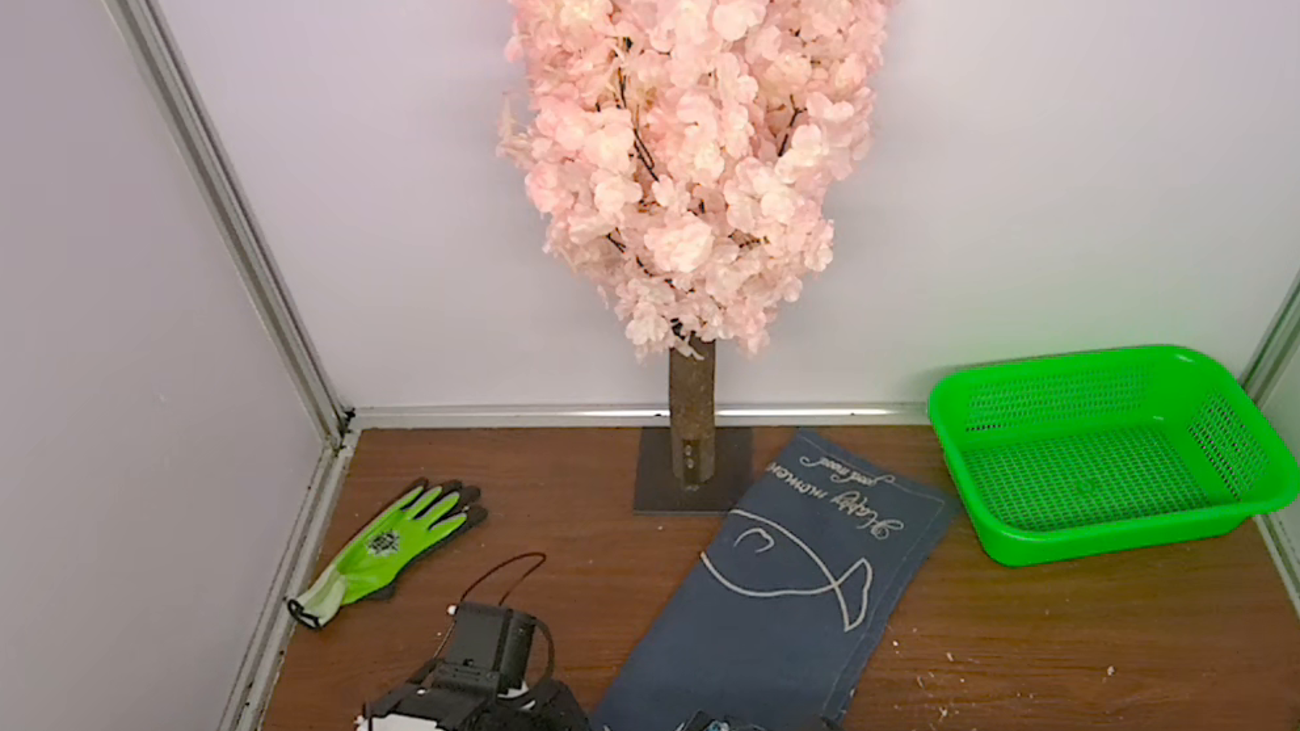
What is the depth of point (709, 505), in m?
1.144
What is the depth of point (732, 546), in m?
1.098
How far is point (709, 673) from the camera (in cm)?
97.8
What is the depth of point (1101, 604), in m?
1.055
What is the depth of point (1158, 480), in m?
1.158
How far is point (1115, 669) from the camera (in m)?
0.998
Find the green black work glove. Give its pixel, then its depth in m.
(434, 511), 1.115 m
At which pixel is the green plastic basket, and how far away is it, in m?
(1101, 453), 1.190 m
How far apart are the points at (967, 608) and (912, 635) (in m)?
0.072
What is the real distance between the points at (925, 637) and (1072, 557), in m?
0.201
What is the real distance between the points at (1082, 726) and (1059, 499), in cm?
29.5
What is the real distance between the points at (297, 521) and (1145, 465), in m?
1.059
